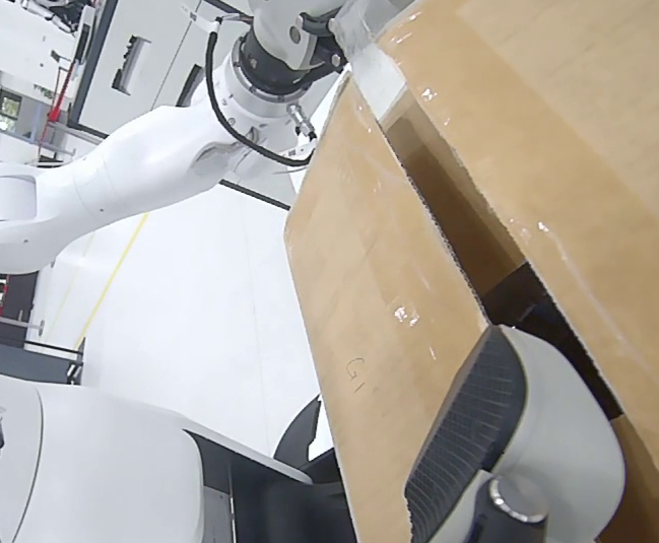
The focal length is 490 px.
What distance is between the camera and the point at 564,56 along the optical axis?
217 millimetres

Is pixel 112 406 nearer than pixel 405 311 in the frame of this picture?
No

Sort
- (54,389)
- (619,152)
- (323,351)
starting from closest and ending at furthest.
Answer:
(619,152) < (323,351) < (54,389)

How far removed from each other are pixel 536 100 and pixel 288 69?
22.8 cm

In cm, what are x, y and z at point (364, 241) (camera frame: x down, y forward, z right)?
(-1.3, 28.9, 1.9)

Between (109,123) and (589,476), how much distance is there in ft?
3.275

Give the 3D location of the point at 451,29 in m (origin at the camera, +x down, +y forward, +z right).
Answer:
(-0.120, 0.271, 0.061)

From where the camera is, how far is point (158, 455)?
441 millimetres

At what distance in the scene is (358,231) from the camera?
0.296 metres

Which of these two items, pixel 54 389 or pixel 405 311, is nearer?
pixel 405 311

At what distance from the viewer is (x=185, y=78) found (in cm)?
90.2

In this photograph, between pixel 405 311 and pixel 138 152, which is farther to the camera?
pixel 138 152

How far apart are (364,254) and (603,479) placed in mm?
203

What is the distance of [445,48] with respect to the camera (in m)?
0.269

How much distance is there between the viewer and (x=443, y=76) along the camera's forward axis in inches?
10.38

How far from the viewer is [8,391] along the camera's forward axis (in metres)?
0.380

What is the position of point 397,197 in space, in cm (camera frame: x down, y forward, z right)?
(-3.6, 27.9, 3.5)

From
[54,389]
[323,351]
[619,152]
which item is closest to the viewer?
[619,152]

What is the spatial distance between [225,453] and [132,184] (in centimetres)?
31.9

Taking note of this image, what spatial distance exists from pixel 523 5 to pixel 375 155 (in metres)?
0.100

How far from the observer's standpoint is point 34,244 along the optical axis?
49.8 centimetres

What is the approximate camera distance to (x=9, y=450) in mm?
348

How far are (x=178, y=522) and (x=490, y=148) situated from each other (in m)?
0.398
